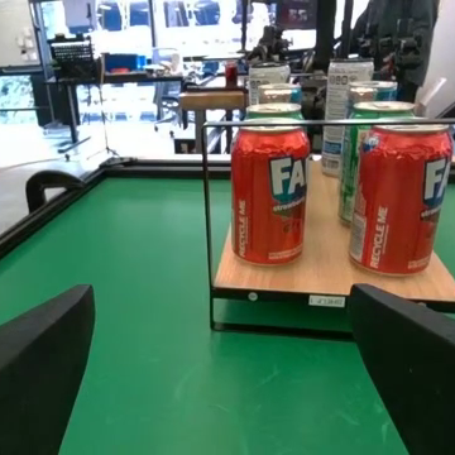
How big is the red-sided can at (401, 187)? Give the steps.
Actual size ~ 11.9 cm
Endpoints: (389, 273), (410, 125)
Apparent size = sqrt((410 - 389)**2 + (273 - 125)**2) = 149 px
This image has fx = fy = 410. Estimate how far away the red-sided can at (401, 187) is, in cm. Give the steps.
Depth = focal length * actual size / apparent size = 410 * 11.9 / 149 = 32.7 cm
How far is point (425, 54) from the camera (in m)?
2.070
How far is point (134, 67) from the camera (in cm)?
360.3
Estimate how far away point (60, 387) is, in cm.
8.4
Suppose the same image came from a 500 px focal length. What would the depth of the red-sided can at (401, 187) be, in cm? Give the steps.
Depth = focal length * actual size / apparent size = 500 * 11.9 / 149 = 39.9 cm
